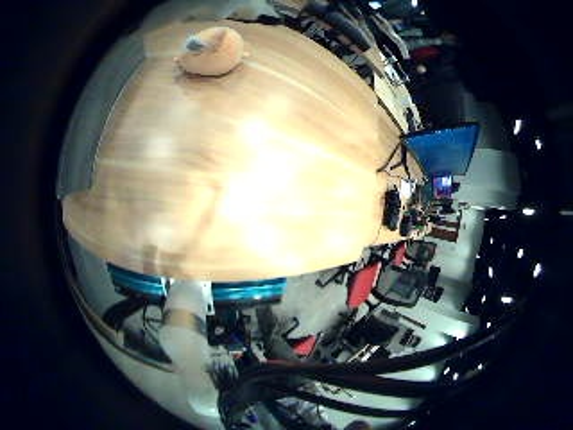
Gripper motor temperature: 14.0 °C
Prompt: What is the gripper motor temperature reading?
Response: The gripper motor temperature is 14.0 °C.

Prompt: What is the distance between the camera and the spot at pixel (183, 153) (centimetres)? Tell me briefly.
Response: Approximately 17.9 cm.

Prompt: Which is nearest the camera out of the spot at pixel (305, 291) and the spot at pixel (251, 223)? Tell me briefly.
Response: Looks like the spot at pixel (251, 223).

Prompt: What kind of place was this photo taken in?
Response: An office or lab workspace

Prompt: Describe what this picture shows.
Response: A fisheye view shows a light wooden table with a rounded tan object on it, with chairs, a monitor and dark cables in the room around it.

